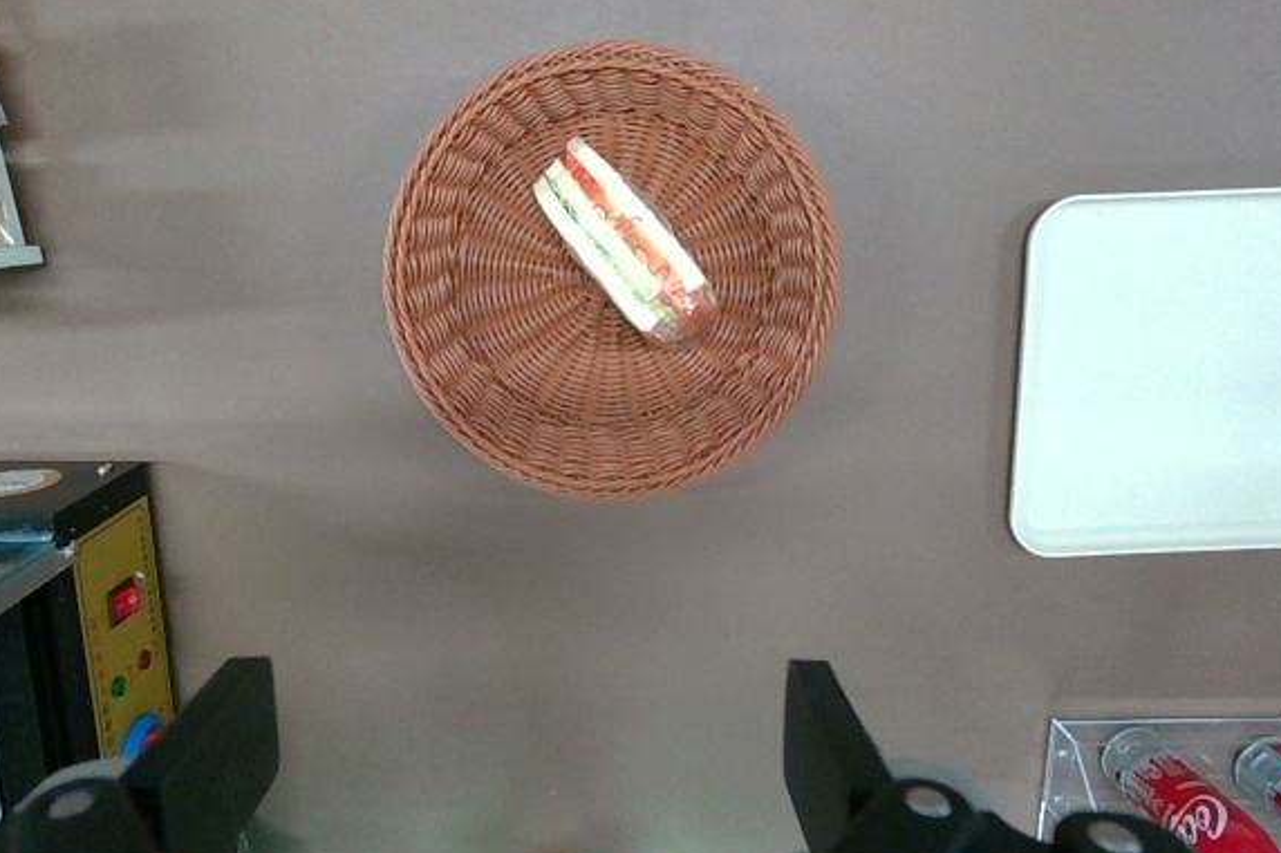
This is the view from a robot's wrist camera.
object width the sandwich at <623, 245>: 5 cm
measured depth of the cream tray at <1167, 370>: 62 cm
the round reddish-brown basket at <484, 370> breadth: 29 cm
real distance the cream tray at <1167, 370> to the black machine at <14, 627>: 79 cm
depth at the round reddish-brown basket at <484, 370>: 61 cm
